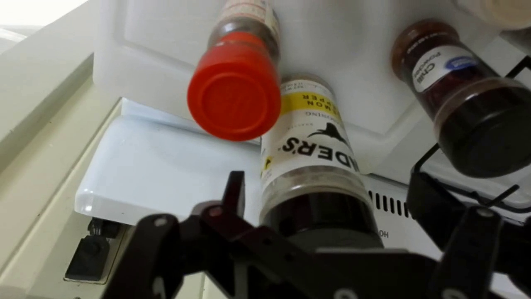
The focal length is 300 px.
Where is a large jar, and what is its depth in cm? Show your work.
Location: (233, 87)
Edges: (195, 70), (276, 70)
Span in pixels = 276 - 195 = 81 px
True span: about 3.7 cm
Distance from the camera = focal length * true span / span in pixels = 300 * 3.7 / 81 = 13.7 cm
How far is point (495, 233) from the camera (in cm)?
9.6
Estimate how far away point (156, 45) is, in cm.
23.9
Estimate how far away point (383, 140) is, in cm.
30.0
